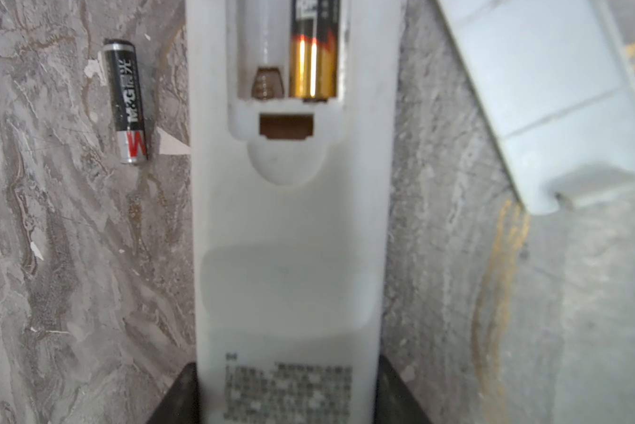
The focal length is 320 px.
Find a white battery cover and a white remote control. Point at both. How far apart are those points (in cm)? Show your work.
White battery cover: at (546, 59), depth: about 6.9 cm
White remote control: at (290, 247), depth: about 7.3 cm
Difference across the image: about 6.8 cm
Depth difference = 7.3 - 6.9 = 0.4 cm
Distance = sqrt(difference across the image^2 + depth difference^2) = sqrt(6.8^2 + 0.4^2) = 6.8 cm
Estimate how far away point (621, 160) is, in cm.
6.7
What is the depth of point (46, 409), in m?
0.232
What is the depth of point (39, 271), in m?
0.192
